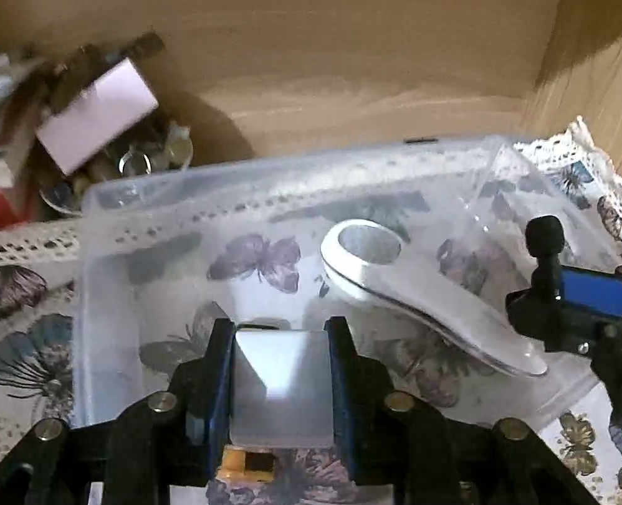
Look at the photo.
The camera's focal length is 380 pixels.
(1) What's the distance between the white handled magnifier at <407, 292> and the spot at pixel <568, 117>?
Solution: ~339 millimetres
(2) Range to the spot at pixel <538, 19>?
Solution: ~309 millimetres
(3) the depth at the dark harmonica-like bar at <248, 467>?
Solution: ~136 millimetres
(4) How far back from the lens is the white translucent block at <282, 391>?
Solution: ~100 millimetres
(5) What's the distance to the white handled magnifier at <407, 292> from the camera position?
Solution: ~188 millimetres
